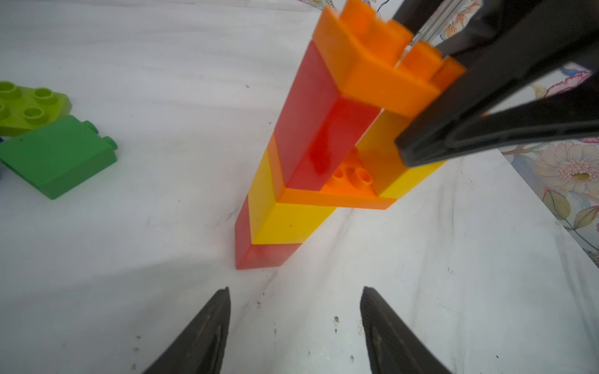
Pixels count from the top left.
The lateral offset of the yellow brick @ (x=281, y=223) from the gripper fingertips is 0.007 m left.
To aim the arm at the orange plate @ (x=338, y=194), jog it 0.016 m right and 0.046 m up.
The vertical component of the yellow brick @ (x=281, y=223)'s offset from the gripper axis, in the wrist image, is 0.028 m up.
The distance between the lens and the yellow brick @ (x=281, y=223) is 0.097 m.
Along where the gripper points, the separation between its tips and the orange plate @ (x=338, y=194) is 0.011 m.
